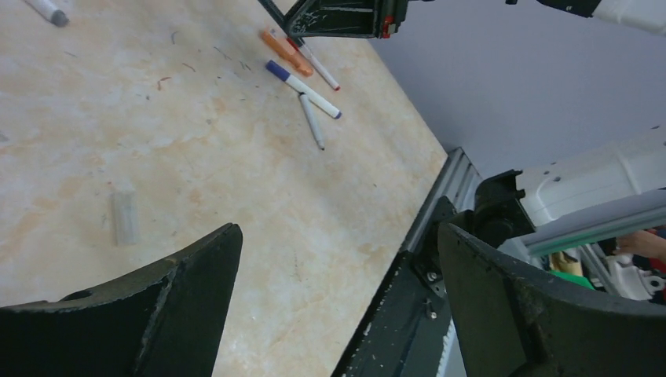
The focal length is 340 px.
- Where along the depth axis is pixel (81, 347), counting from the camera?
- Approximately 5.9 cm.
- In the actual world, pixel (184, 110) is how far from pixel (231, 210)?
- Approximately 10.8 cm.
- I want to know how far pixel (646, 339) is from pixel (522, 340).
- Approximately 3.4 cm.
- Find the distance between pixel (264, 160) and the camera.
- Approximately 37.0 cm.
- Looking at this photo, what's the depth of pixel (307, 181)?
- Approximately 40.3 cm.
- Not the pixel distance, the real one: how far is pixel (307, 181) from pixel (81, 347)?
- Approximately 34.6 cm.
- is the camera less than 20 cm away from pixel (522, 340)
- Yes.
